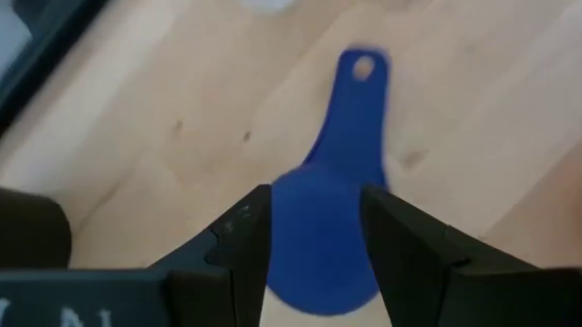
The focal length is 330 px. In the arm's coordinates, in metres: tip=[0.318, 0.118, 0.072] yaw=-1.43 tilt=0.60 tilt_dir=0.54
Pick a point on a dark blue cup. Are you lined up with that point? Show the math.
Dark blue cup: pixel (326, 235)
Spot straight below the gripper: (335, 205)
Offset right in the picture ~ -0.005 m
Offset up in the picture ~ -0.014 m
Picture right, in the arm's axes = (cos(yaw), sin(yaw)) = (cos(-1.43), sin(-1.43)) = (0.140, -0.990)
Picture up, in the arm's axes = (-sin(yaw), cos(yaw)) = (0.990, 0.140)
Move = offset right * picture right + offset up * picture up = -0.005 * (0.140, -0.990) + (-0.014) * (0.990, 0.140) = (-0.015, 0.003) m
Goal = tip + move = (0.318, 0.118) + (-0.015, 0.003) = (0.303, 0.121) m
Distance to move = sqrt((-0.015)**2 + 0.003**2) = 0.015 m
Lined up (within 0.02 m)? 0.015 < 0.02, so yes
